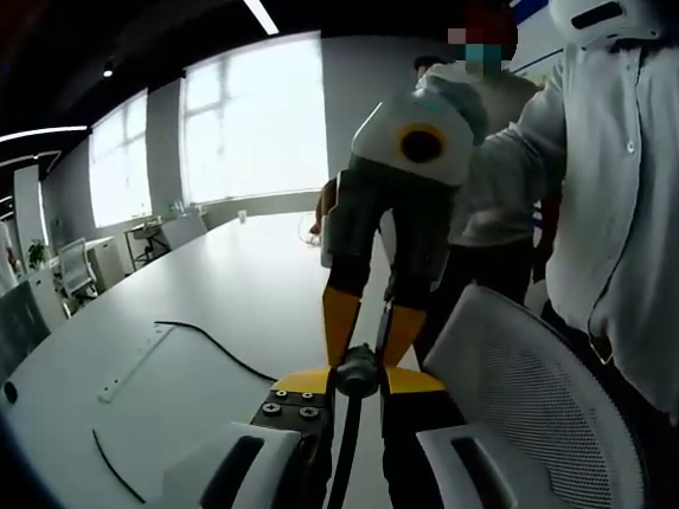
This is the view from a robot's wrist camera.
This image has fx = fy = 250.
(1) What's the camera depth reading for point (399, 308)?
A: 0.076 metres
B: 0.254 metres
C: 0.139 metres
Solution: C: 0.139 metres
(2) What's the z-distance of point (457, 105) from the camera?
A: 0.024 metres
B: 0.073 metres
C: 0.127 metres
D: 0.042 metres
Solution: C: 0.127 metres
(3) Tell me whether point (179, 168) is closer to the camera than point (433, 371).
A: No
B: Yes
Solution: A: No
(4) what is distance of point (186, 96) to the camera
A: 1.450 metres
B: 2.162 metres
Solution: B: 2.162 metres
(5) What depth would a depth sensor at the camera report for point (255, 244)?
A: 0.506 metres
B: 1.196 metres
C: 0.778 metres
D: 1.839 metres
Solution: B: 1.196 metres
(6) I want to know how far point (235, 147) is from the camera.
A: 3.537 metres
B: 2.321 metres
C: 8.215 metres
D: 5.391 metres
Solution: B: 2.321 metres
